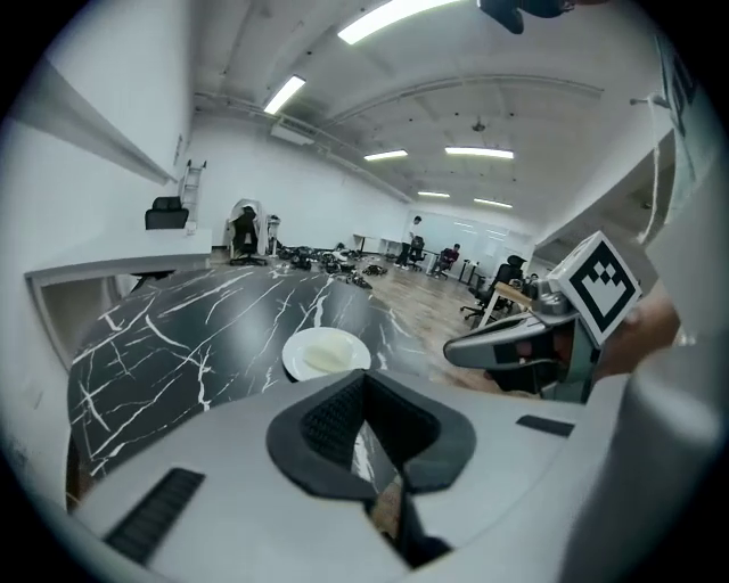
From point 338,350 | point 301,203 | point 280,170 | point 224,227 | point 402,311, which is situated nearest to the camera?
point 338,350

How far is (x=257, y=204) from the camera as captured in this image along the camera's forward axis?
2.03 m

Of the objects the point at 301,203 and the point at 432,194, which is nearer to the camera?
the point at 301,203

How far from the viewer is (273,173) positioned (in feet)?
11.32

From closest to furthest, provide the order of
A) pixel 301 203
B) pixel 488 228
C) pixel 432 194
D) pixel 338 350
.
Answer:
pixel 338 350, pixel 301 203, pixel 488 228, pixel 432 194

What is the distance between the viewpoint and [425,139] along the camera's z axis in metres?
3.40

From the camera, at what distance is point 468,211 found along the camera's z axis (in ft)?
17.39

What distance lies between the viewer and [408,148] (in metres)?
4.06

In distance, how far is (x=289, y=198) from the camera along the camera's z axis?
3.95 metres

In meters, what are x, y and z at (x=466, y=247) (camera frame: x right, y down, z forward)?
(3.474, -1.267, 5.301)

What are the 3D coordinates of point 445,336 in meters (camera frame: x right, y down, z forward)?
(0.989, 0.630, 1.928)

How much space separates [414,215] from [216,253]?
6.50 m

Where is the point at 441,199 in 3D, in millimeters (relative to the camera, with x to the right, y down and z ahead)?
(2916, -3230, 5828)

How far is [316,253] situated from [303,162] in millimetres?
2495

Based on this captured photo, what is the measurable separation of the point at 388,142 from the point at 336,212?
2.55 m

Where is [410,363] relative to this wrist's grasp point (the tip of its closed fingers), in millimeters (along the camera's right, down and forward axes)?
(83, 103, 205)

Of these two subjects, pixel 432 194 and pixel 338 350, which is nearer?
pixel 338 350

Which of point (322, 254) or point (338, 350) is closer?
point (338, 350)

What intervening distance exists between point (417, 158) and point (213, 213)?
223.67 inches

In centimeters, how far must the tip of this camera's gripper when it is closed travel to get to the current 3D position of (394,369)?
21.4

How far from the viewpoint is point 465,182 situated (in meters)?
5.02

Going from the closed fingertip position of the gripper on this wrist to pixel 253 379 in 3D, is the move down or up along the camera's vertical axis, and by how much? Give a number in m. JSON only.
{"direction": "down", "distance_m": 0.084}

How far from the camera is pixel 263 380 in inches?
8.19

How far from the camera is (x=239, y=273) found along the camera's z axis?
1.779 feet

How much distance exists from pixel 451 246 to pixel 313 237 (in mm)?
4534

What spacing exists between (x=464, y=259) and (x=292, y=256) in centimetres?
527.9

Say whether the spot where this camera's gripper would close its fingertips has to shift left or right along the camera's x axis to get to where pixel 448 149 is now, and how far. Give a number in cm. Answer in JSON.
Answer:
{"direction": "right", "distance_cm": 161.0}
